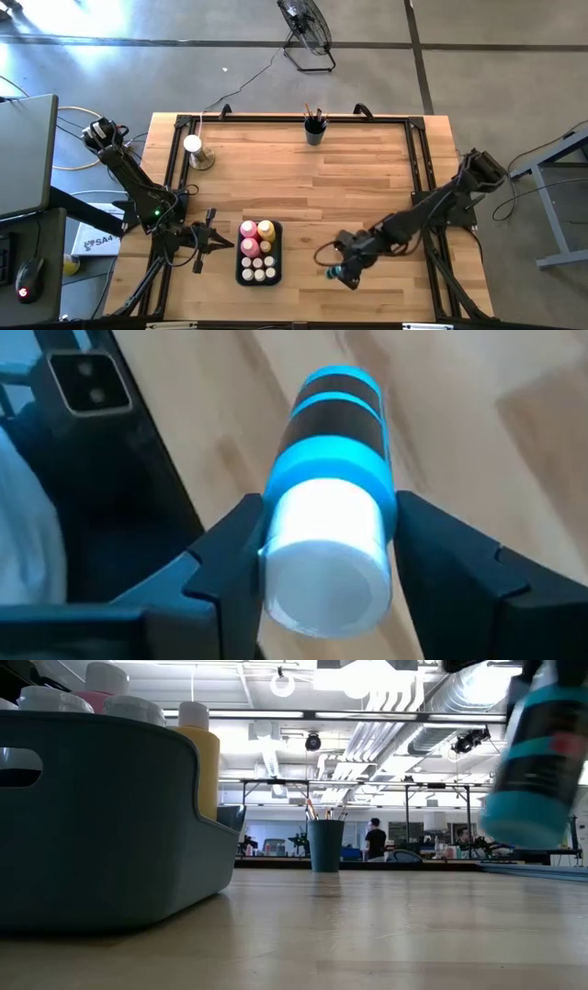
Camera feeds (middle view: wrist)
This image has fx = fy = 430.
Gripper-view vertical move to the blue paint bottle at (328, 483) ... Up.
